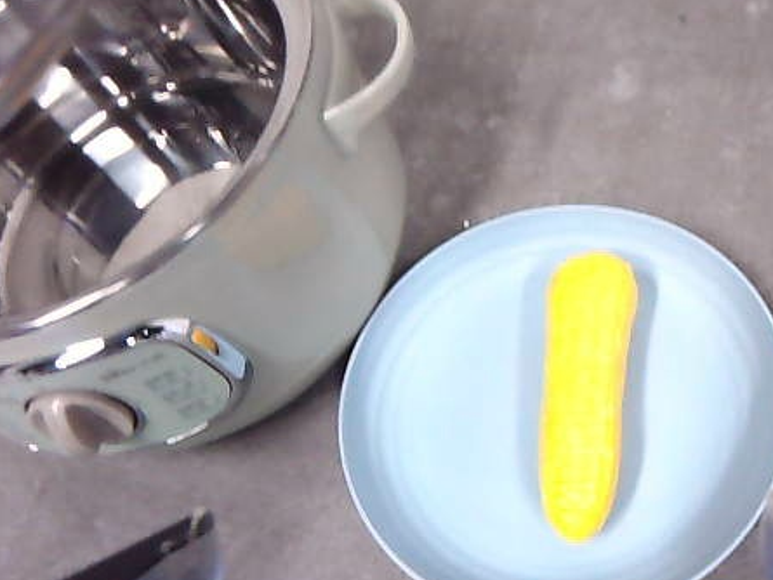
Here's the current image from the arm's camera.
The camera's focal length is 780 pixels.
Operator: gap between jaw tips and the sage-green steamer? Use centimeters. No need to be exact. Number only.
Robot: 22
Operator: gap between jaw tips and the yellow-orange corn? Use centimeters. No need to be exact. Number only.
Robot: 20
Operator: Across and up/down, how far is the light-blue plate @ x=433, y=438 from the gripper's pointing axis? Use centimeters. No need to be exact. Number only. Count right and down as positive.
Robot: [-3, 9]
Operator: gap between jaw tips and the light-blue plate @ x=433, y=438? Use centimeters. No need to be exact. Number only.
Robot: 24
